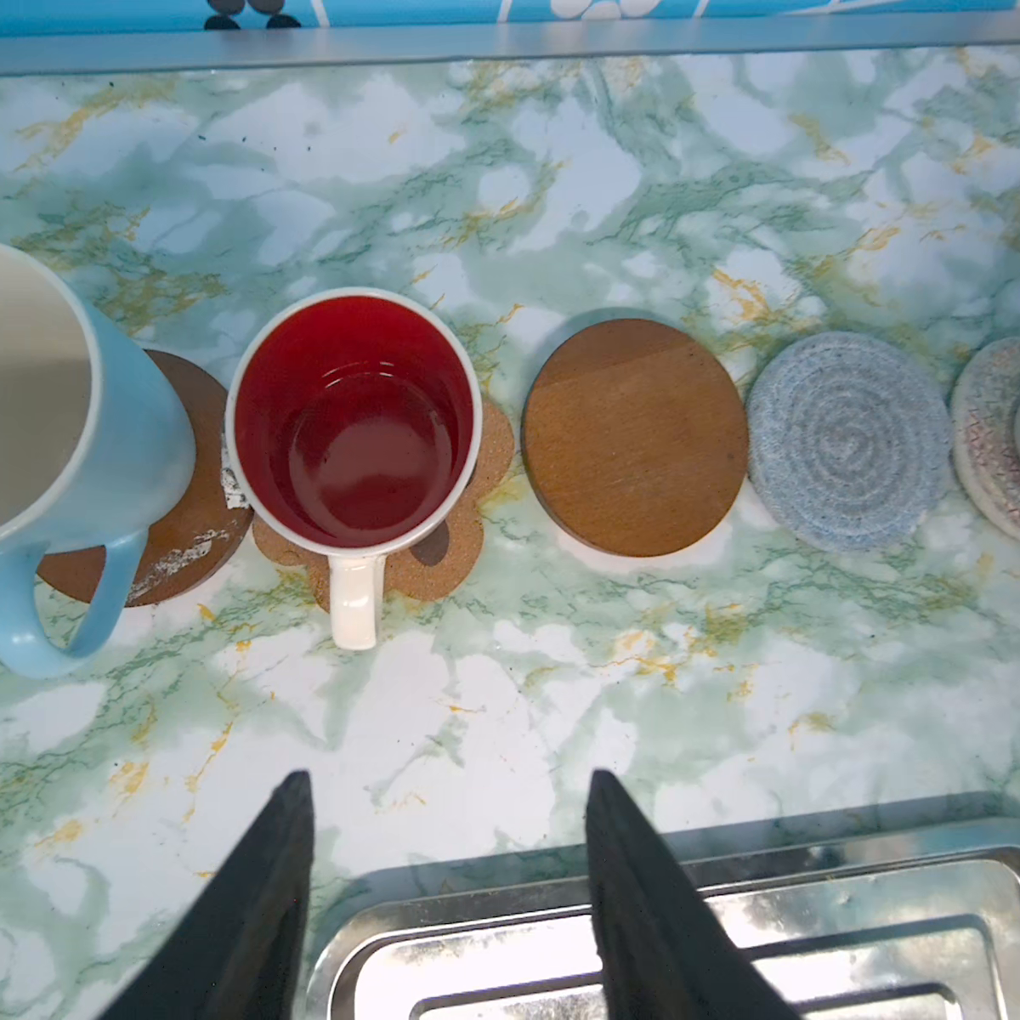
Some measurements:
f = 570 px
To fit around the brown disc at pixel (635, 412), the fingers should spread 11.0 cm.
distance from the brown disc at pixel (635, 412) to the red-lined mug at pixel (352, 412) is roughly 13.7 cm
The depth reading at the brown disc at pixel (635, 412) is 27.9 cm.
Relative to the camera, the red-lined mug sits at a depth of 26.9 cm.
